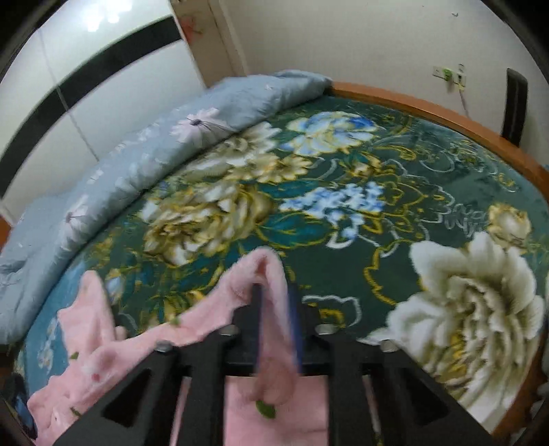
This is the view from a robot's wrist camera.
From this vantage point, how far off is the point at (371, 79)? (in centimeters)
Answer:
Close to 126.2 centimeters.
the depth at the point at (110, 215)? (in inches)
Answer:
The camera is 15.7 inches from the point at (110, 215).
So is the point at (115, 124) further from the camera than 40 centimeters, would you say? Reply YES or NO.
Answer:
YES.
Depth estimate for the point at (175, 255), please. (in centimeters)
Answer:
About 26.5 centimeters from the camera.
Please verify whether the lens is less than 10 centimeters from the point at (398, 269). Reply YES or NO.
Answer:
NO.
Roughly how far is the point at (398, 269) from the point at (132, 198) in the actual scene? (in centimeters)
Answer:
Best guess: 52.5 centimeters.
